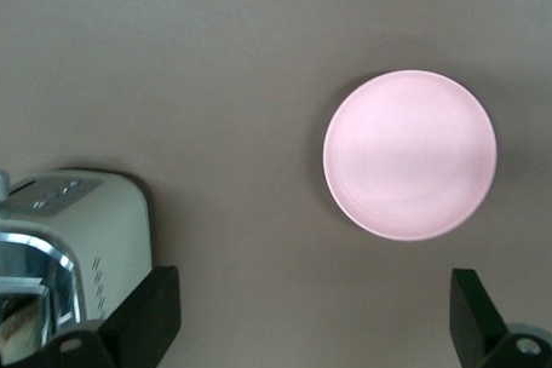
**Question:** Tell me the end-effector-frame translation to the pink plate seen at (x=408, y=142).
**Answer:** 8.7 cm right, 0.1 cm up and 40.1 cm forward

**Question:** Estimate how far from the lens the toaster seen at (x=53, y=247) is.
**Answer:** 38.8 cm

**Question:** Before grasping the toaster seen at (x=53, y=247), does the gripper need to go left? Return a boolean.
**Answer:** true

